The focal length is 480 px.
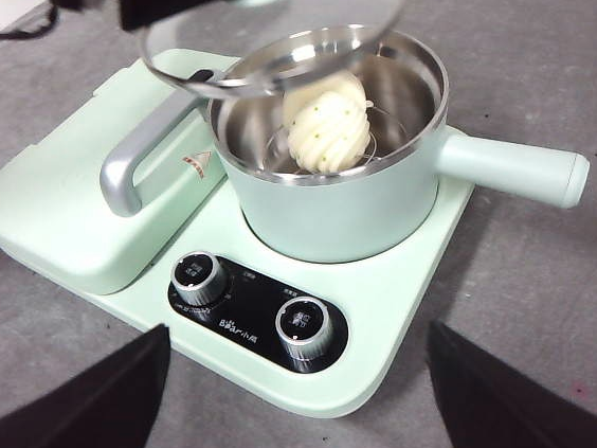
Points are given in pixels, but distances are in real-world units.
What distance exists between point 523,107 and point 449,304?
239 mm

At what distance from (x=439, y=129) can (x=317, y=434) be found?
0.210 metres

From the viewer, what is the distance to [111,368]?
0.315 ft

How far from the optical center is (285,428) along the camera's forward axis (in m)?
0.321

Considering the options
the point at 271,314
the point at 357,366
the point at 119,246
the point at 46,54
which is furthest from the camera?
the point at 46,54

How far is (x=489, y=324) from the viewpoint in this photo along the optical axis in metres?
0.343

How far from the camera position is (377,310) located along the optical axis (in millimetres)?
304

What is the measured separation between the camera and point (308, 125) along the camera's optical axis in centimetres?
32.0

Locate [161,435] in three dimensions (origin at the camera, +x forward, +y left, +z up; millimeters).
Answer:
(332, 95, -147)

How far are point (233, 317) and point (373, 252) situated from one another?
4.11 inches

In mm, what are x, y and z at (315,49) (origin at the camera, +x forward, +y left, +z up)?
(358, -13, 131)

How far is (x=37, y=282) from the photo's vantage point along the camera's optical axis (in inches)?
17.43

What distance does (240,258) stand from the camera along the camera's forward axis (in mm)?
349

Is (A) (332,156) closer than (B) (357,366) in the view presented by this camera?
No

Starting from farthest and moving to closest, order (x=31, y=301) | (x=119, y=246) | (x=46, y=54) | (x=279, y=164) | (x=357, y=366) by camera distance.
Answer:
(x=46, y=54), (x=31, y=301), (x=279, y=164), (x=119, y=246), (x=357, y=366)

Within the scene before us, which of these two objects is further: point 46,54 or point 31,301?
point 46,54

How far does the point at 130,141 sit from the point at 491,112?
346 millimetres

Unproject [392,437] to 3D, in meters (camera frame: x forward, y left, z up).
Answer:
(0.306, -0.060, -0.137)

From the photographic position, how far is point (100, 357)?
0.380m

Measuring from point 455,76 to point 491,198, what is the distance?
0.585ft

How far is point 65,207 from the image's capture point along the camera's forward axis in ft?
1.200
